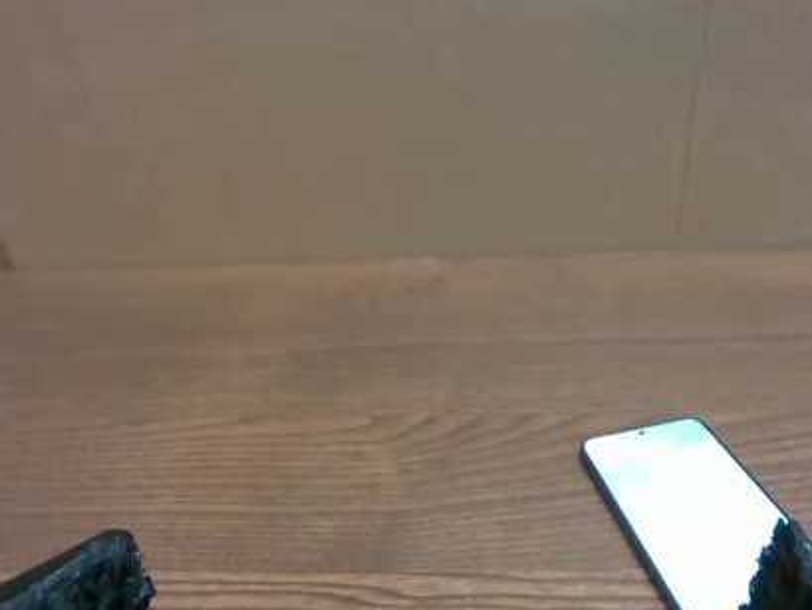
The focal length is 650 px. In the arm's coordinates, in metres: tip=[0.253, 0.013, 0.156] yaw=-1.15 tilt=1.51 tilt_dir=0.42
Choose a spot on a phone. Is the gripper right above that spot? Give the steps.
Phone: pixel (695, 513)
Spot straight below the gripper: below the picture
Error right in the picture: about 0.107 m
Error up in the picture: about 0.161 m
Picture right, in the arm's axes = (cos(yaw), sin(yaw)) = (cos(-1.15), sin(-1.15)) = (0.408, -0.913)
Picture up, in the arm's axes = (-sin(yaw), cos(yaw)) = (0.913, 0.408)
Move = error right * picture right + error up * picture up = 0.107 * (0.408, -0.913) + 0.161 * (0.913, 0.408) = (0.191, -0.032) m
Goal = tip + move = (0.253, 0.013) + (0.191, -0.032) = (0.444, -0.019) m
Distance to move = sqrt(0.191^2 + (-0.032)^2) = 0.194 m
Lined up (within 0.02 m)? 0.194 >= 0.02, so no
